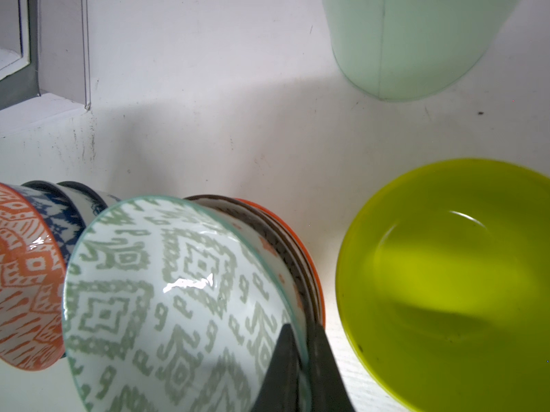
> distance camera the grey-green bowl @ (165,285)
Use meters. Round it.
0.14 meters
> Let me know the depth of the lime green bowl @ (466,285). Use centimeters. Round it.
13 centimeters
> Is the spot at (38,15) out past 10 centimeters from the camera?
Yes
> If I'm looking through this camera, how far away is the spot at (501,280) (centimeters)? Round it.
12 centimeters
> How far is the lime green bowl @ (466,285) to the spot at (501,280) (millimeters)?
17 millimeters
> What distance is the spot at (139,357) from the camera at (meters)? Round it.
0.13 meters
